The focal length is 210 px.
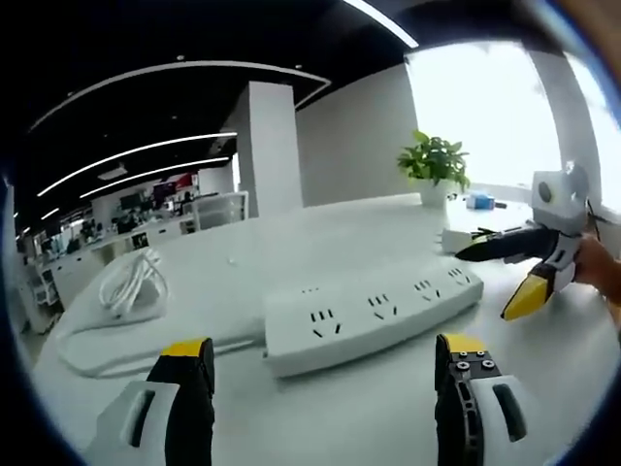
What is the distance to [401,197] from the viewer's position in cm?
135.3

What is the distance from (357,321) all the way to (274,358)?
2.44 inches

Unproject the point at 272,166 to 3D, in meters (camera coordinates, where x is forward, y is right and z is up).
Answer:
(2.551, -0.649, 1.056)

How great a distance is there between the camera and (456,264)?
0.593 feet

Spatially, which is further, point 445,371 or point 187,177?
point 187,177

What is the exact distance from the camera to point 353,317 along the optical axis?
139 millimetres

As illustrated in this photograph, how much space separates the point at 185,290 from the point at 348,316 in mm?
243

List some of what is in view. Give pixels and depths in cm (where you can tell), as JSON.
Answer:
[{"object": "potted plant", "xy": [435, 165], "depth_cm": 74.9}, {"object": "power strip", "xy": [373, 316], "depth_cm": 13.8}, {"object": "white desk", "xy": [544, 389]}, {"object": "coiled cord", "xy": [126, 286]}]

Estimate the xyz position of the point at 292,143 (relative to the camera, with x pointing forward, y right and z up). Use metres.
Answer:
(2.649, -0.402, 1.455)

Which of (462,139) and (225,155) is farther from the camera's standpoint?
(225,155)

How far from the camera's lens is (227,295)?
23.5 centimetres

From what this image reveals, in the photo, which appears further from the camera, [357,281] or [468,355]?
[357,281]

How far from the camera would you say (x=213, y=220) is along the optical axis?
1340 mm

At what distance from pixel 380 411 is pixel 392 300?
0.278ft

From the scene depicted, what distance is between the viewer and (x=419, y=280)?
0.165m

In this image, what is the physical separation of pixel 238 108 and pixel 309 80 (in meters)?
1.185

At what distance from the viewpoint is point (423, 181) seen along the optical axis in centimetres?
82.3

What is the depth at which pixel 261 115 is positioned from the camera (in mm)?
2270
